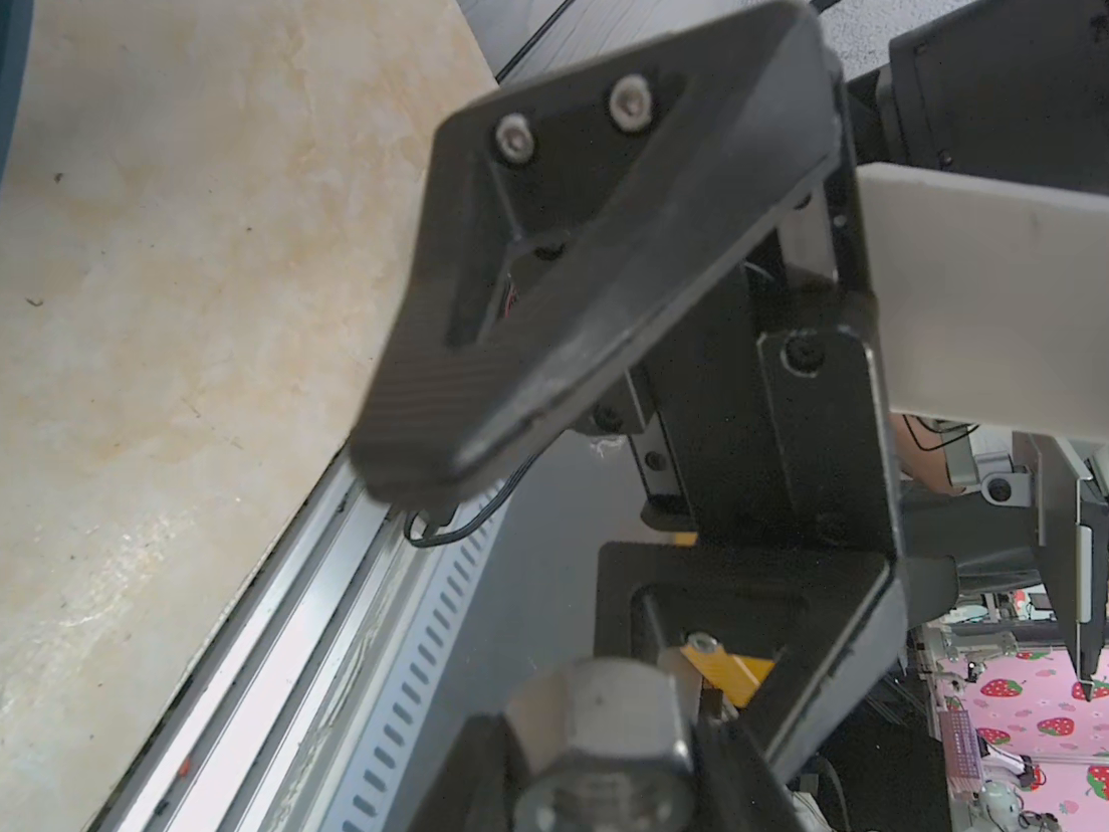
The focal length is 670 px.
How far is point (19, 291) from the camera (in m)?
0.26
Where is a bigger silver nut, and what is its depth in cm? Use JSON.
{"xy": [596, 721], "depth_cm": 8.1}
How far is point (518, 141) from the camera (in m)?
0.11
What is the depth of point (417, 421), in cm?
7.0
